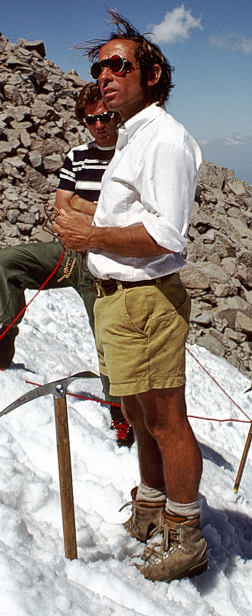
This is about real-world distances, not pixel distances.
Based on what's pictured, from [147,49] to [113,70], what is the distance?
7.4 inches

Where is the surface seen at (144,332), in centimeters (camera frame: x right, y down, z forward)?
(8, 10, 205)

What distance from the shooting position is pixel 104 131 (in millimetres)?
3574

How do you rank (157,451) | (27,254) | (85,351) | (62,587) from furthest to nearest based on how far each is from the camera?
1. (85,351)
2. (27,254)
3. (157,451)
4. (62,587)

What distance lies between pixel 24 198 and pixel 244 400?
5.08 meters

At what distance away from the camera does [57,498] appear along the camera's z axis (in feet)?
8.48

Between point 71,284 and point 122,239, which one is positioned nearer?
point 122,239

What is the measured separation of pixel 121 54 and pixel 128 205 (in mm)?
615

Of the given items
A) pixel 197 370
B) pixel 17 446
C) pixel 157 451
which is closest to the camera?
pixel 157 451

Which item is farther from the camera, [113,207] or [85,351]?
[85,351]

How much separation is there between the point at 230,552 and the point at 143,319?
141cm

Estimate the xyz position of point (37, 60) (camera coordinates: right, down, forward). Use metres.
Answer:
(-1.94, -5.40, 10.87)

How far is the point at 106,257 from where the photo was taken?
6.73 feet

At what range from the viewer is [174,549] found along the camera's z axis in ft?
7.06

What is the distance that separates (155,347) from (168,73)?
1152mm

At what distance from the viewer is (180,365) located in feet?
6.87

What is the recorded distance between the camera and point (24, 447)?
2936 millimetres

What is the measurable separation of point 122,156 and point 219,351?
618 centimetres

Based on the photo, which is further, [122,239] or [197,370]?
[197,370]

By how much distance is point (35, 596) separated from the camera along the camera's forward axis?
173 centimetres

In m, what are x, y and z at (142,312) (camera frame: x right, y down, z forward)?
(0.07, 0.02, 2.03)

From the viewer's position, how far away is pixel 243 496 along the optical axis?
10.9 feet

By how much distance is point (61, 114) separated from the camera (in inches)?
399
